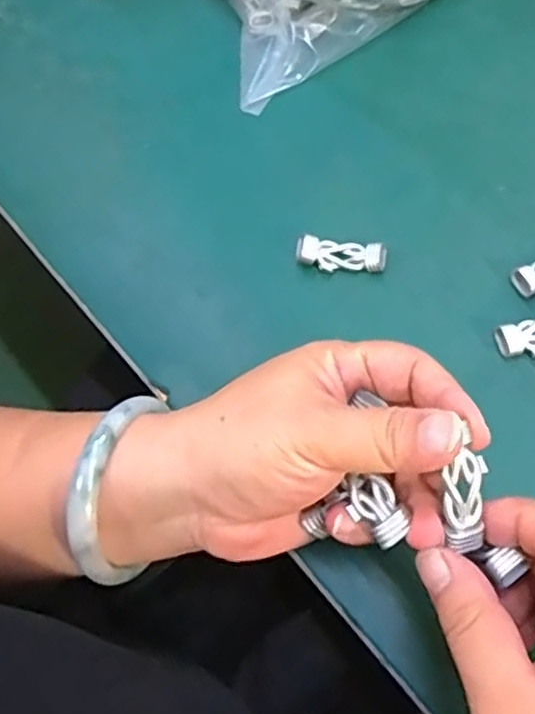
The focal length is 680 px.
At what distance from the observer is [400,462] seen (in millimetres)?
230

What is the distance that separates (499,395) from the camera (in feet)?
1.037

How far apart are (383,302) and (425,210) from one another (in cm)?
5.9

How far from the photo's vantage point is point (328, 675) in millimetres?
337

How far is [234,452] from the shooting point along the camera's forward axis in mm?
240

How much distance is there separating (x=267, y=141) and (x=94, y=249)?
0.112 meters

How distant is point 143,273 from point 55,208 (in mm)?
66

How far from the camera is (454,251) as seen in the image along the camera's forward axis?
0.342m

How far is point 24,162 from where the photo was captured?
38.5 cm

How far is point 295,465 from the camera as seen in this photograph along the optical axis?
23.5 cm

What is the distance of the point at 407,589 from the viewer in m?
0.296

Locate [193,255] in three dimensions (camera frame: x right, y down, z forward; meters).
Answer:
(-0.038, -0.054, 0.359)

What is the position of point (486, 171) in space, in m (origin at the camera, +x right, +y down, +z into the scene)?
(0.121, -0.102, 0.355)

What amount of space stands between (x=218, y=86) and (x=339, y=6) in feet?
0.309

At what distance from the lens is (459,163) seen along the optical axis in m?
0.359

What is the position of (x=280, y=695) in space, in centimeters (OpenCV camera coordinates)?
(0.7, 14.3, 31.7)

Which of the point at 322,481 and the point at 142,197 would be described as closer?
the point at 322,481

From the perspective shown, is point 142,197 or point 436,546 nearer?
point 436,546

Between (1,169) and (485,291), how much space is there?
0.275 metres

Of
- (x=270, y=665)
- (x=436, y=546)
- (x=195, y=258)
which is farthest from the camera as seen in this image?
(x=195, y=258)

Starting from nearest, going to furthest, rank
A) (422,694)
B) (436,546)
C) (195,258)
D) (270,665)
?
(436,546) < (422,694) < (270,665) < (195,258)

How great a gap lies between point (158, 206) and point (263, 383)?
0.521ft

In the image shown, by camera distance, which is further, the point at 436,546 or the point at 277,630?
the point at 277,630
